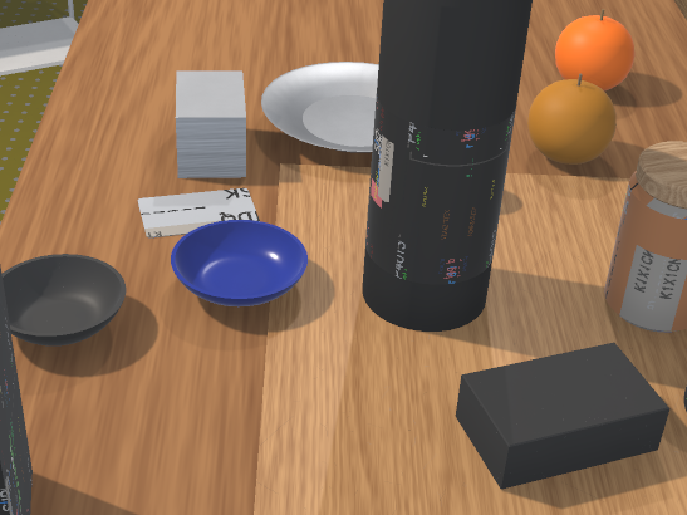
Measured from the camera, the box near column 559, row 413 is 665 mm away.
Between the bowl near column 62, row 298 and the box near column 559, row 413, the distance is 343 mm.
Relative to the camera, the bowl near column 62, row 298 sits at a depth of 785 mm.
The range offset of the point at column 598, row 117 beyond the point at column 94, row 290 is 148 mm.
